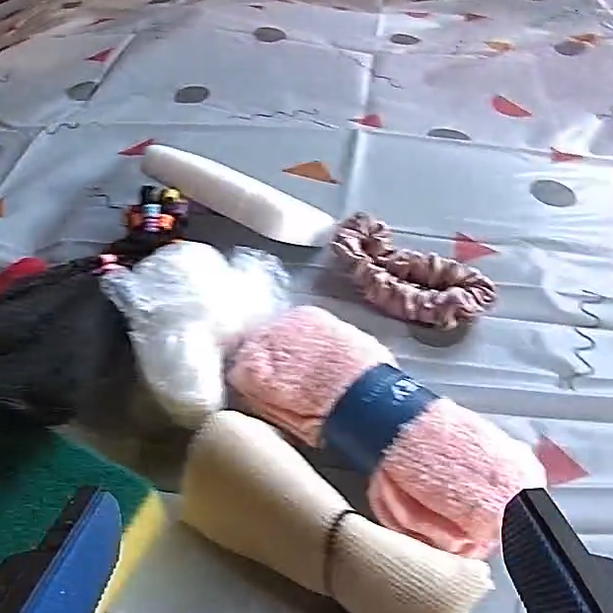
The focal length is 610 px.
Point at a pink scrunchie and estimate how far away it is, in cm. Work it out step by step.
Location: (413, 277)
Opposite edges: (332, 243), (478, 316)
Span in the image = √((478 − 332)² + (316 − 243)²) = 163 px
Real span ≈ 7.9 cm
Depth = focal length × real span / span in the image = 610 × 7.9 / 163 = 29.6 cm
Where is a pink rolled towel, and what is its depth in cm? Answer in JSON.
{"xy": [394, 430], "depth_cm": 20.5}
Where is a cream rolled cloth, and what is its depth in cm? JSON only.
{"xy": [314, 518], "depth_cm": 17.8}
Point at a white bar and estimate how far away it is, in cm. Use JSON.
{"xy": [225, 197], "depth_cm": 28.5}
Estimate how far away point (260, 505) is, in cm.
18.7
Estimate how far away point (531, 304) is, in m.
0.29
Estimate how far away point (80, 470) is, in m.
0.20
